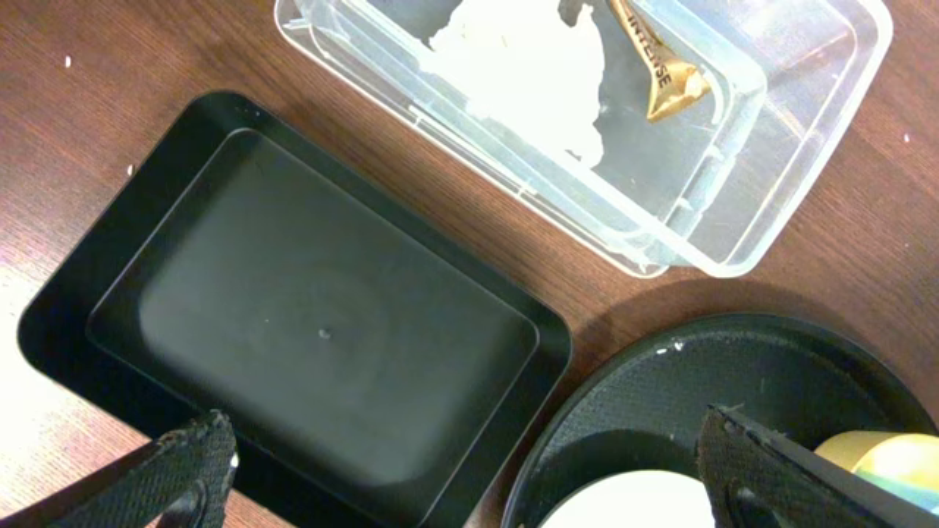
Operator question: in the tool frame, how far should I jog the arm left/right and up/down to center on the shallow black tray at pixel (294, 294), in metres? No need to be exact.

0.11 m left / 0.08 m down.

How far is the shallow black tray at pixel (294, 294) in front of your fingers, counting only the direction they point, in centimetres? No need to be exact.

20 cm.

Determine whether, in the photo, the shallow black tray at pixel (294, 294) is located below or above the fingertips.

Above.

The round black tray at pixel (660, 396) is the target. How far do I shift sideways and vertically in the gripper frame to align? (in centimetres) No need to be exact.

14 cm right / 17 cm down.

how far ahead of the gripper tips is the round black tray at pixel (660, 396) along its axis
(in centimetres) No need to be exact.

20 cm.

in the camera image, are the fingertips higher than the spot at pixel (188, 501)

Yes.

